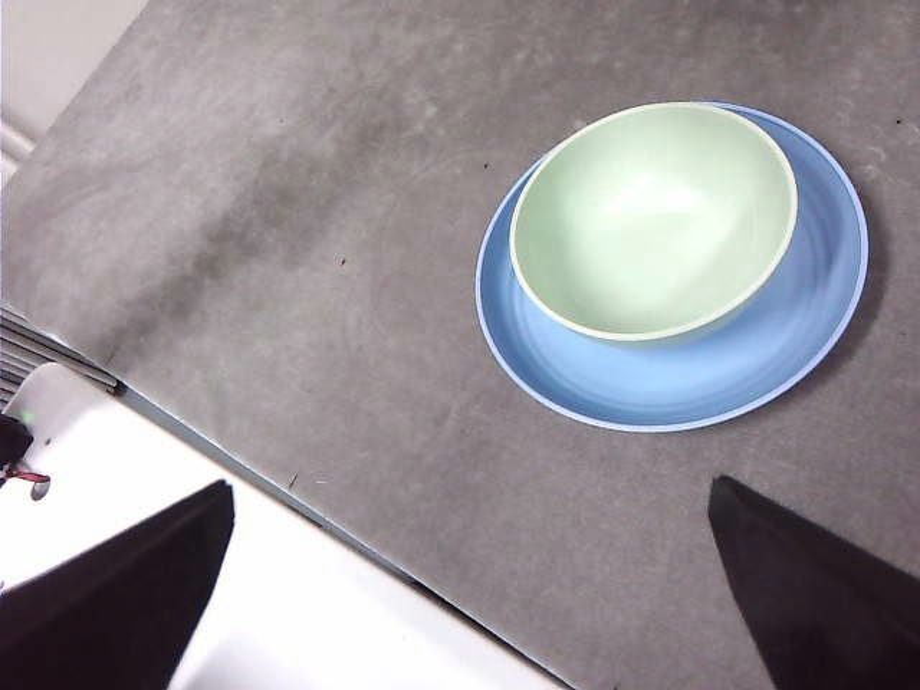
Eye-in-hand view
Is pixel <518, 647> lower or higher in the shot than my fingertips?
In the shot, pixel <518, 647> appears lower than the fingertips.
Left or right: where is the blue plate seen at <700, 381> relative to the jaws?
I'd say right.
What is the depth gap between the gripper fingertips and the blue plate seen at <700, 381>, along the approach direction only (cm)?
20 cm.
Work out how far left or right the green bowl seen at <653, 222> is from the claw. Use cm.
Should be 11 cm to the right.
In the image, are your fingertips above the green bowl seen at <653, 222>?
No.
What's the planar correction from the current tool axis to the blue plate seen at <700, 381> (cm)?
Move the gripper 12 cm to the right and 7 cm down.
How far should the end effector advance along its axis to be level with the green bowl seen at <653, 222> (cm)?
28 cm more.
